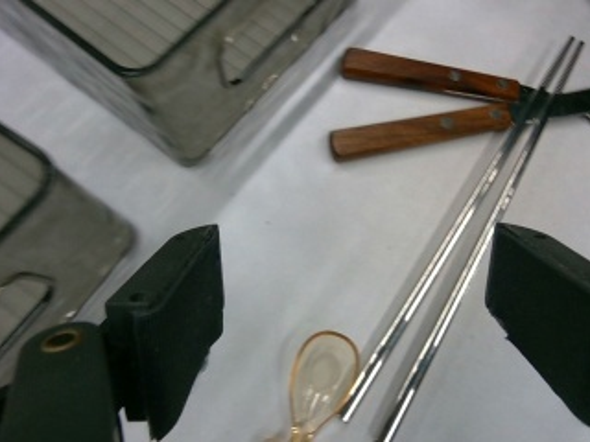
Question: What depth does the camera see the spot at 85,91 at?
(A) 214 millimeters (B) 453 millimeters (C) 48 millimeters (D) 101 millimeters
Answer: A

Question: What distance is the spot at 153,280 from the camera at?
(A) 75 millimeters (B) 163 millimeters
Answer: A

Question: Tell me the distance between the camera and the spot at 526,284.
(A) 127 millimeters (B) 190 millimeters (C) 84 millimeters (D) 286 millimeters
Answer: C

Question: camera to the spot at 225,378 distance pls
(A) 40 millimeters (B) 179 millimeters (C) 378 millimeters (D) 85 millimeters
Answer: B

